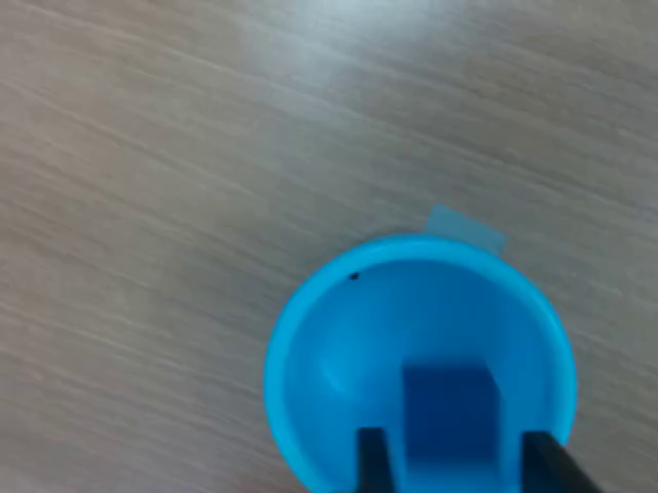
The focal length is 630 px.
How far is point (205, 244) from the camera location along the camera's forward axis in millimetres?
278

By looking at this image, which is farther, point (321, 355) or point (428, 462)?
point (321, 355)

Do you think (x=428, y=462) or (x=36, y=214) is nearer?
(x=428, y=462)

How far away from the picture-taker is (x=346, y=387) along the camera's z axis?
0.898 feet

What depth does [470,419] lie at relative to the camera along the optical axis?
0.238m

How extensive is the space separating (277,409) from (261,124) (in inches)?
4.79

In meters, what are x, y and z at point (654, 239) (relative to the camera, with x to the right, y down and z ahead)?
(0.133, -0.004, 0.260)

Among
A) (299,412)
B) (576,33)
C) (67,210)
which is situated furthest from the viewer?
(67,210)

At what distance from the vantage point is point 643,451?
0.275 meters

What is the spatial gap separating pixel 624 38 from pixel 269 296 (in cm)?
17.9

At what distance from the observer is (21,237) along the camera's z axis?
0.286m

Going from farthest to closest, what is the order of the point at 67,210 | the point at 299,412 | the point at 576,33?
the point at 67,210
the point at 576,33
the point at 299,412

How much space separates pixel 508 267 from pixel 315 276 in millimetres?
60

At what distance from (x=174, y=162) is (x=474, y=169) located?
0.128 meters

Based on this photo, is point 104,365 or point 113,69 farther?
point 104,365

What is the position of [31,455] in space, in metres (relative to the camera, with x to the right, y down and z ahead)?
(-0.142, 0.099, 0.304)

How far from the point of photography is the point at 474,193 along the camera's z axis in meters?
0.264

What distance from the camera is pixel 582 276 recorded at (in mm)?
265

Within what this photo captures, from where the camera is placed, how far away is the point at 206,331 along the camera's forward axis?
0.285 meters

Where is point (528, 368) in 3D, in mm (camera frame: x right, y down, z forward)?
(73, 44, 231)

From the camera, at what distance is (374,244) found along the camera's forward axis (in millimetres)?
197

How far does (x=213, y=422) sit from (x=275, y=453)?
0.032m

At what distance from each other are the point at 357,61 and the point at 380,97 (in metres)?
0.017
